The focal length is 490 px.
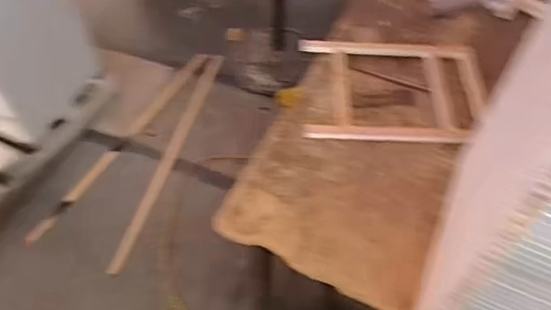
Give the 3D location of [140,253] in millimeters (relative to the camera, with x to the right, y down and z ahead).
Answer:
(-469, 343, 1697)

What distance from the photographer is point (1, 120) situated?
1.825m

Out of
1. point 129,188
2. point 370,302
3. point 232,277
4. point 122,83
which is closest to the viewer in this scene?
point 370,302

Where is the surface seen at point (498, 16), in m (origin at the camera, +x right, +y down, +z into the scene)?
(0.623, -0.388, 1.345)

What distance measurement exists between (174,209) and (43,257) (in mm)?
461

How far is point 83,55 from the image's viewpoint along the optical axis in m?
1.972

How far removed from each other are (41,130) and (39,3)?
48.2cm

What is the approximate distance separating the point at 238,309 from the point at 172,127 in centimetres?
81.3

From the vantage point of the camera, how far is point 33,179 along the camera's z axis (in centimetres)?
184.4

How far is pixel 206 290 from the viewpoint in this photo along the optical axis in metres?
1.646

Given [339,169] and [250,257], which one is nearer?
[339,169]

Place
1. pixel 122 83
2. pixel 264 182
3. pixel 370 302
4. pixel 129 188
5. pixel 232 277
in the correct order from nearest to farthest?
pixel 370 302
pixel 264 182
pixel 232 277
pixel 129 188
pixel 122 83

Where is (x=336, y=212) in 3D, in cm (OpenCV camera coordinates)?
(11.6, 11.0, 92.9)

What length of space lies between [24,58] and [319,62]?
1.165 metres

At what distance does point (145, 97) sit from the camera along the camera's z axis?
6.965ft

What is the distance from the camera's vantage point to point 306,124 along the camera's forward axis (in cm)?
106.3

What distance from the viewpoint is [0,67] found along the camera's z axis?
167.9 centimetres

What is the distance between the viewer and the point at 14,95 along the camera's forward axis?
177.6 centimetres

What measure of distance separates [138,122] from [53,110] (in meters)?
0.333

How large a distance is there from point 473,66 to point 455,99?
0.421ft

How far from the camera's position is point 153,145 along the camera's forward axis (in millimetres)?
1991

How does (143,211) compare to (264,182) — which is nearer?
(264,182)

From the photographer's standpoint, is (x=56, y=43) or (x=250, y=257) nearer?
(x=250, y=257)
